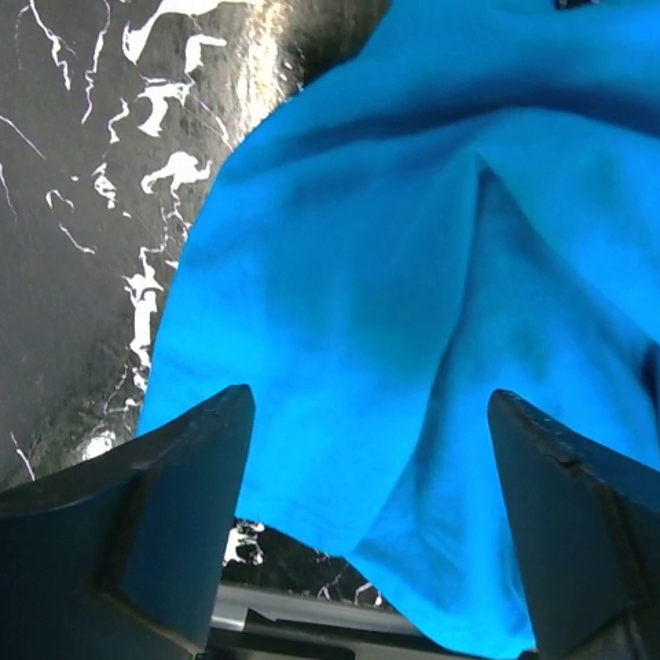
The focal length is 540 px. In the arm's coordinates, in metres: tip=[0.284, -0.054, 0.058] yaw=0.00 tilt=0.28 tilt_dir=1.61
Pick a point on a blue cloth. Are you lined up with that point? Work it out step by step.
Blue cloth: pixel (532, 195)
Spot straight below the gripper: (371, 377)
Offset right in the picture ≈ 0.038 m
Offset up in the picture ≈ 0.057 m
Picture right, in the arm's axes = (cos(yaw), sin(yaw)) = (cos(0.00), sin(0.00)) = (1.000, 0.000)
Picture up, in the arm's axes = (-sin(yaw), cos(yaw)) = (0.000, 1.000)
Move = offset right · picture right + offset up · picture up = 0.038 · (1.000, 0.000) + 0.057 · (0.000, 1.000) = (0.038, 0.057) m
Target = tip + move = (0.284, -0.054) + (0.038, 0.057) = (0.322, 0.003) m
Length of the move = √(0.038² + 0.057²) = 0.069 m
Lined up (within 0.02 m)? 0.069 ≥ 0.02, so no
